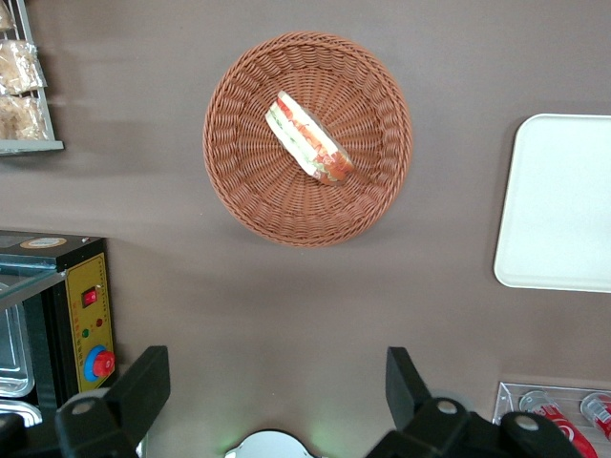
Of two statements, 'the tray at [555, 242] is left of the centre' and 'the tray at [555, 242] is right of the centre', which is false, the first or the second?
the first

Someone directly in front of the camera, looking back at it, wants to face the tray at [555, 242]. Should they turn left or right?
left

